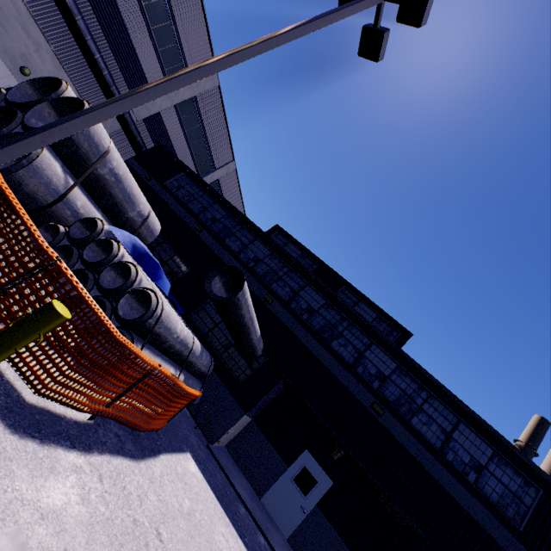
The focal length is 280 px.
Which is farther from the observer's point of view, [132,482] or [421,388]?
[421,388]

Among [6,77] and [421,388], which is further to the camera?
[6,77]

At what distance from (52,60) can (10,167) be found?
14.1 metres

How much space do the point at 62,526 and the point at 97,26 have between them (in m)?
23.2

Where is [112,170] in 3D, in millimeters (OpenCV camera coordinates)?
(-5820, -3762, 9828)

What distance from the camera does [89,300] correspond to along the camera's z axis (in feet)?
12.6

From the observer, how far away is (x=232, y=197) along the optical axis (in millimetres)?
32156

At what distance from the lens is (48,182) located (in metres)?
7.88

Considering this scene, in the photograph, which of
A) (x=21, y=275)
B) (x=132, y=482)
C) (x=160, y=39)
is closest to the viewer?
(x=21, y=275)

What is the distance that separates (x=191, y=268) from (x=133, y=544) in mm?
11465

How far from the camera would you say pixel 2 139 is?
8.00 m

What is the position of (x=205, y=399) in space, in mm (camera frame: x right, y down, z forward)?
(-2716, 4782, 10664)

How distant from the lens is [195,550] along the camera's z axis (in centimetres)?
450

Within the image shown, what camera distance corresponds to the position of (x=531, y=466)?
896 cm

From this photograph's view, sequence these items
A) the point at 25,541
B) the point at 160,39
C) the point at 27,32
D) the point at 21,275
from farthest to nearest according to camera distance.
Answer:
the point at 160,39
the point at 27,32
the point at 21,275
the point at 25,541

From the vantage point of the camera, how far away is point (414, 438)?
9.63 metres

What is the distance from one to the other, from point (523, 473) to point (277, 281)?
11.1 m

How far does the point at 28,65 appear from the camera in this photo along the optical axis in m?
15.2

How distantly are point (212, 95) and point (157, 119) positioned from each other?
5189 mm

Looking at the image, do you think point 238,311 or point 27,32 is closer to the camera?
point 238,311

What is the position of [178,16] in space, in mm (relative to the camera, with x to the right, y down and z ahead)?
(-6438, -17197, 18312)

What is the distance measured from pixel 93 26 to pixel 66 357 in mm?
21249

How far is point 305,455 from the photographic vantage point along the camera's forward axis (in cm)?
1124
